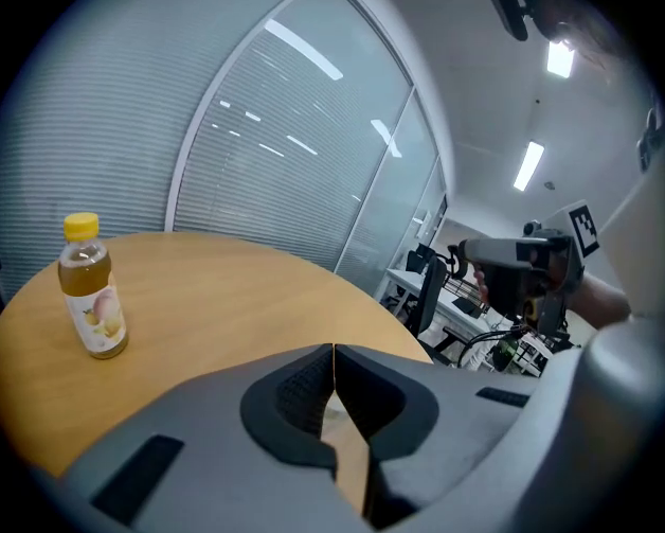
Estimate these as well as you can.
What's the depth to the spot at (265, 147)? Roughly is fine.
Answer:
around 58 cm
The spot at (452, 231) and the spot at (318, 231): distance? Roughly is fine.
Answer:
around 399 cm
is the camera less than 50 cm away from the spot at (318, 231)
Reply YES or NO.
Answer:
NO
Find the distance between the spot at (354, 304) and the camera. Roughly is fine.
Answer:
around 54 cm
